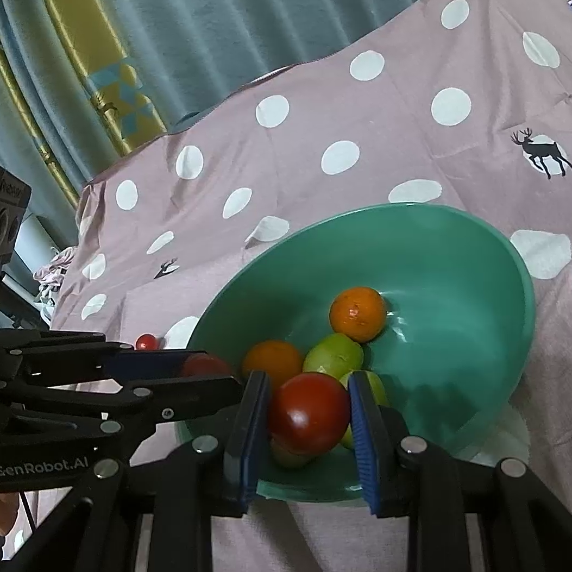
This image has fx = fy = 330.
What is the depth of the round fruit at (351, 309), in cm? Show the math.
Real span ≈ 4.1 cm
Edges: (333, 301), (385, 324)
Apparent span = √((385 − 333)² + (324 − 301)²) = 57 px
Depth = focal length × real span ÷ apparent span = 330 × 4.1 ÷ 57 = 23.7 cm
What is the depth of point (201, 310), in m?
0.38
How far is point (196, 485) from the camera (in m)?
0.06
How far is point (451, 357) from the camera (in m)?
0.20
